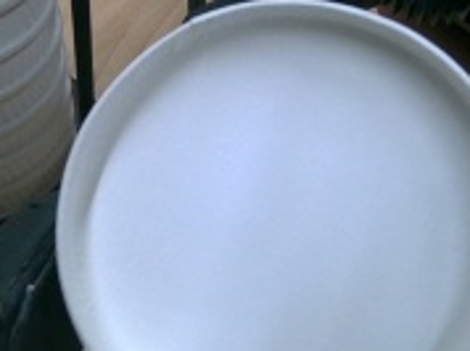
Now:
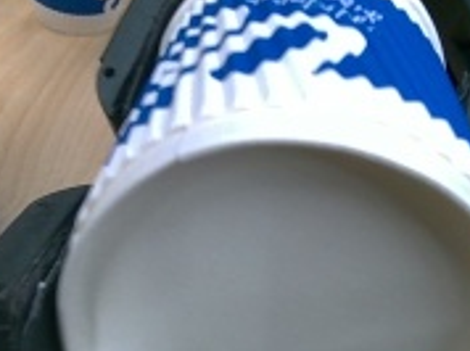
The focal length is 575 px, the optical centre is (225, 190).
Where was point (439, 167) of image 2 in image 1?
moved
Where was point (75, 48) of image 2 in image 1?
out of view
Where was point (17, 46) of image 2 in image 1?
out of view
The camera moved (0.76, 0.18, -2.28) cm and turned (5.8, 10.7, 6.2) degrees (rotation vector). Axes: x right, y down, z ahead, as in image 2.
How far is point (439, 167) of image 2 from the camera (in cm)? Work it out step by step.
In image 1: it moved, so can't triangulate
Estimated depth ~ 6.1 cm
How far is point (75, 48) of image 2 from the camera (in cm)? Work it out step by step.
In image 1: out of view, so can't triangulate
Estimated depth ~ 37.0 cm
